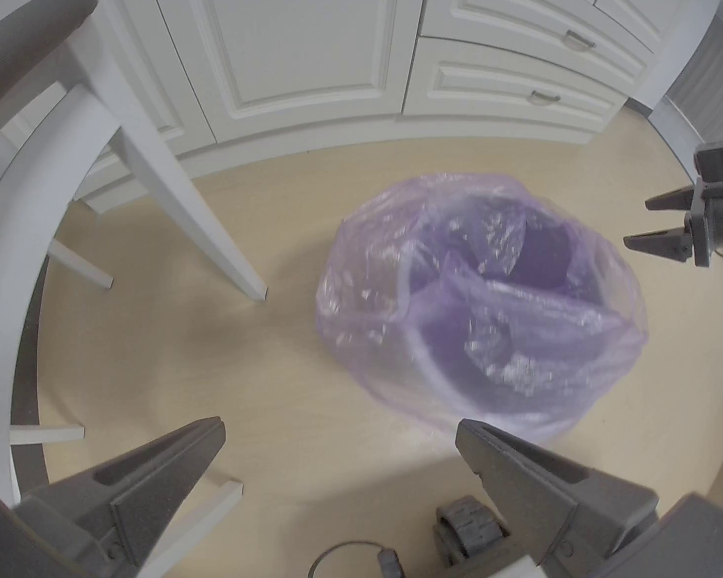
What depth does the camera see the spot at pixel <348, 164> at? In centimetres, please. 55.5 cm
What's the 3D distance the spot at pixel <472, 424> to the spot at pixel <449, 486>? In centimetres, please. 38.3 cm
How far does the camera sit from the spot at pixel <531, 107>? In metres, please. 0.533 m
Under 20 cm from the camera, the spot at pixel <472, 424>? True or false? True
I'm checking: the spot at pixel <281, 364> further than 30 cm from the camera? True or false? True
